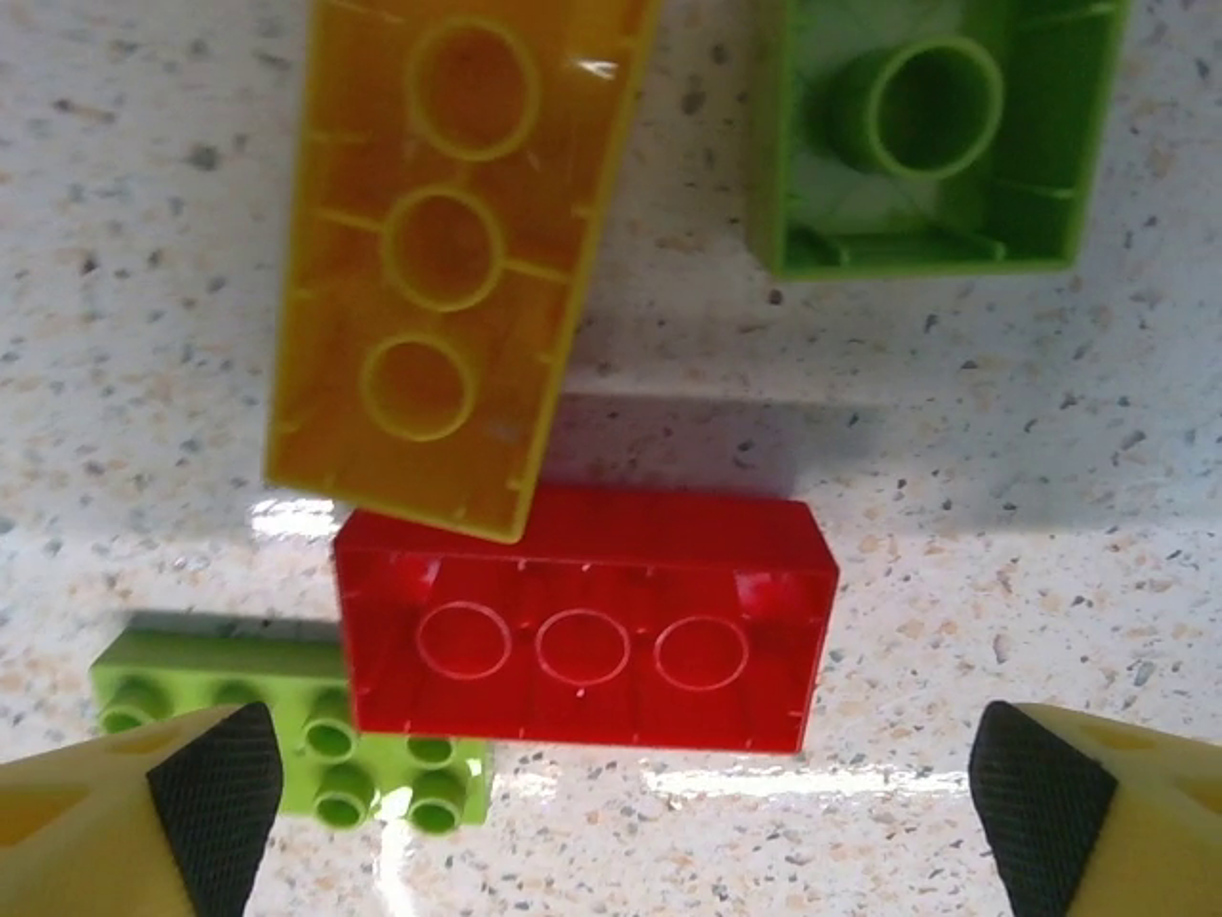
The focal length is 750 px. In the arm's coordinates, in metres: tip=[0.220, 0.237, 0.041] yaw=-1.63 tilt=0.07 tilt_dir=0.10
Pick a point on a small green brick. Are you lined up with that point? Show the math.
Small green brick: at (936, 134)
Spot straight below the gripper: (625, 685)
Gap right in the picture ≈ 0.034 m
Gap up in the picture ≈ 0.069 m
Picture right, in the arm's axes = (cos(yaw), sin(yaw)) = (cos(-1.63), sin(-1.63)) = (-0.059, -0.998)
Picture up, in the arm's axes = (-sin(yaw), cos(yaw)) = (0.998, -0.059)
Move = gap right × picture right + gap up × picture up = 0.034 × (-0.059, -0.998) + 0.069 × (0.998, -0.059) = (0.067, -0.038) m
Target = tip + move = (0.220, 0.237) + (0.067, -0.038) = (0.287, 0.199) m
Length of the move = √(0.067² + (-0.038)²) = 0.077 m
Lined up (within 0.02 m)? 0.077 ≥ 0.02, so no
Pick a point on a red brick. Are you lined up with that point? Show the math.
Red brick: at (583, 640)
Spot straight below the gripper: (625, 685)
Gap right in the picture ≈ -0.005 m
Gap up in the picture ≈ 0.007 m
Picture right, in the arm's axes = (cos(yaw), sin(yaw)) = (cos(-1.63), sin(-1.63)) = (-0.059, -0.998)
Picture up, in the arm's axes = (-sin(yaw), cos(yaw)) = (0.998, -0.059)
Move = gap right × picture right + gap up × picture up = -0.005 × (-0.059, -0.998) + 0.007 × (0.998, -0.059) = (0.007, 0.005) m
Target = tip + move = (0.220, 0.237) + (0.007, 0.005) = (0.227, 0.242) m
Length of the move = √(0.007² + 0.005²) = 0.009 m
Lined up (within 0.02 m)? 0.009 < 0.02, so yes
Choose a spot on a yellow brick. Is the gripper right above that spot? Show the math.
Yellow brick: at (449, 251)
Spot straight below the gripper: (625, 685)
Gap right in the picture ≈ -0.019 m
Gap up in the picture ≈ 0.058 m
Picture right, in the arm's axes = (cos(yaw), sin(yaw)) = (cos(-1.63), sin(-1.63)) = (-0.059, -0.998)
Picture up, in the arm's axes = (-sin(yaw), cos(yaw)) = (0.998, -0.059)
Move = gap right × picture right + gap up × picture up = -0.019 × (-0.059, -0.998) + 0.058 × (0.998, -0.059) = (0.059, 0.016) m
Target = tip + move = (0.220, 0.237) + (0.059, 0.016) = (0.279, 0.253) m
Length of the move = √(0.059² + 0.016²) = 0.061 m
Lined up (within 0.02 m)? 0.061 ≥ 0.02, so no
